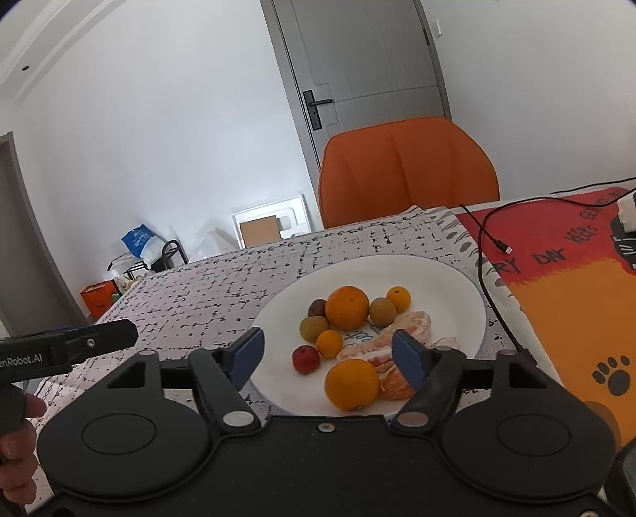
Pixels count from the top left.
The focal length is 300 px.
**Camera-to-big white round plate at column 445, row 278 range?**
Estimated at 26.6cm.

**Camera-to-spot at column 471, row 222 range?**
Estimated at 40.6cm.

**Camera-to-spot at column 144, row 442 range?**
Estimated at 4.2cm.

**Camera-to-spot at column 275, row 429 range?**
Estimated at 5.4cm.

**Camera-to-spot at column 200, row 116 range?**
Estimated at 151.6cm.

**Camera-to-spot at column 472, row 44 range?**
Estimated at 89.0cm.

